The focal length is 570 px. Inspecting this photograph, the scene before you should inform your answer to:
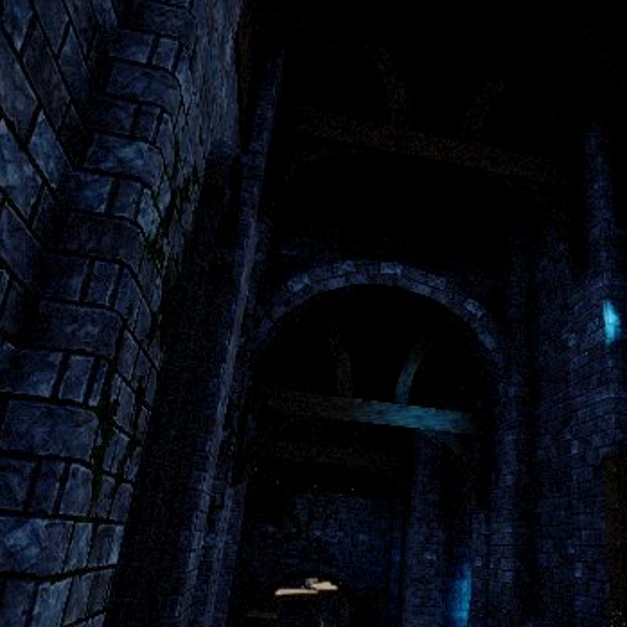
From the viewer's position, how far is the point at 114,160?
250cm

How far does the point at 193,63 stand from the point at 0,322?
5.18 feet

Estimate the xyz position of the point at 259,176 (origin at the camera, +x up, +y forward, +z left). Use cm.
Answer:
(160, 707, 58)

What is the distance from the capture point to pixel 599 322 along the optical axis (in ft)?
22.5

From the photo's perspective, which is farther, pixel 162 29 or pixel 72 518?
pixel 162 29

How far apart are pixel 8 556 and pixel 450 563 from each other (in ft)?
47.6

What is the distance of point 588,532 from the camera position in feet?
20.8

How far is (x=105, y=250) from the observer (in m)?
2.35

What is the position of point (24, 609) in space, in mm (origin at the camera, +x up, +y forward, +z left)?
(-927, 1895, 880)

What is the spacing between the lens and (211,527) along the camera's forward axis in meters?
8.29

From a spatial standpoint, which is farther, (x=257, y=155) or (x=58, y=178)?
(x=257, y=155)

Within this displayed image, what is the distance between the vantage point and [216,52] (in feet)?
11.4

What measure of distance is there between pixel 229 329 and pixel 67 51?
4.18 m

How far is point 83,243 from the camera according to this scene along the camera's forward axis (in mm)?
2356

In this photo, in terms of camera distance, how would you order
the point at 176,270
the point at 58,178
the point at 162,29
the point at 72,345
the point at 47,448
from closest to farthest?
the point at 47,448 → the point at 72,345 → the point at 58,178 → the point at 162,29 → the point at 176,270

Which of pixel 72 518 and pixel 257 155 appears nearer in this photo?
pixel 72 518

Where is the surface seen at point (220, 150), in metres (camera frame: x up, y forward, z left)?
(1.26, 4.71, 0.69)

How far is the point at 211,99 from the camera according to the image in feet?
11.5

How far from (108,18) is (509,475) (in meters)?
8.45

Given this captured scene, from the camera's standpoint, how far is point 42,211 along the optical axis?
2.27m

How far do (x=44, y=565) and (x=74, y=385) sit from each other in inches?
23.2

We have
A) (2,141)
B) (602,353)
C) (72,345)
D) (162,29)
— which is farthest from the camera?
(602,353)

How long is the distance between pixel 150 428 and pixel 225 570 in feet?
37.8
